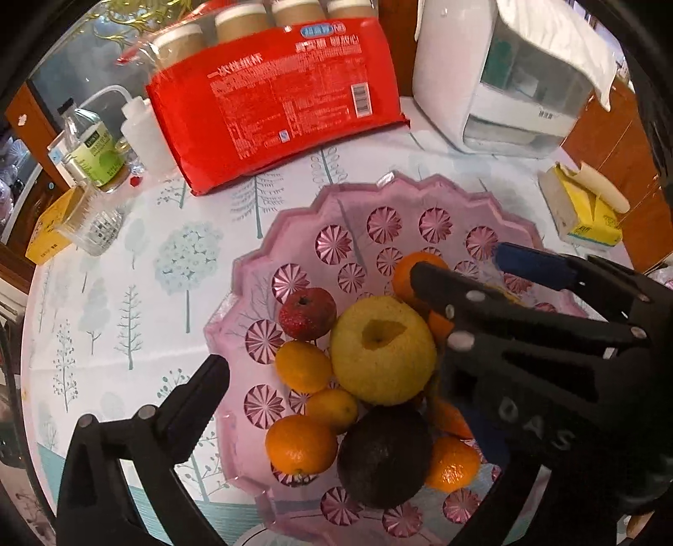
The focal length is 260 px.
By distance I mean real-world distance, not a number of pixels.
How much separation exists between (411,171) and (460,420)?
263mm

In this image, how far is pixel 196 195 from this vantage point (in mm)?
266

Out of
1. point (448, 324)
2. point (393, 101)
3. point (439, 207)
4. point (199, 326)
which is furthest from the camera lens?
point (393, 101)

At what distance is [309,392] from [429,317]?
3.52 inches

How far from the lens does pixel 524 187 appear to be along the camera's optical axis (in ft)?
0.887

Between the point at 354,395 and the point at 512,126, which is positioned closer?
the point at 354,395

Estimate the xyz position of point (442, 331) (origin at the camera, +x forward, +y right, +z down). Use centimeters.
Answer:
(14.8, 6.6, 2.9)

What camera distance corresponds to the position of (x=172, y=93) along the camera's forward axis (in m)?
0.157

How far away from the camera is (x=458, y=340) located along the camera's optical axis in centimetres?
6.2

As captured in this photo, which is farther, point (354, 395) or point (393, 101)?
point (393, 101)

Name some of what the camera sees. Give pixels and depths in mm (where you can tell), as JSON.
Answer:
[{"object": "pink scalloped fruit plate", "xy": [294, 227], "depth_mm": 171}, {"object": "yellow apple", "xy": [380, 353], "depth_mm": 139}, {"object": "glass", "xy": [96, 223]}, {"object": "dark avocado", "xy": [378, 458], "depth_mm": 109}, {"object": "yellow tissue box", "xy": [584, 210]}, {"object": "small red apple", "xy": [306, 313], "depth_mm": 152}]

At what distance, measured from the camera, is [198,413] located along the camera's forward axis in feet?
0.257

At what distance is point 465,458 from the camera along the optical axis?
116 millimetres

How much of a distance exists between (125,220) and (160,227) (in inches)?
3.38

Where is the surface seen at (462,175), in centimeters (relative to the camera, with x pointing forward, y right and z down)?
(27.4, 15.8, -13.6)

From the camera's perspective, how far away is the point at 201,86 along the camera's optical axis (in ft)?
0.543

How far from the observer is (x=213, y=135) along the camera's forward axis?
0.207m

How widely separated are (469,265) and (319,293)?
0.129 metres
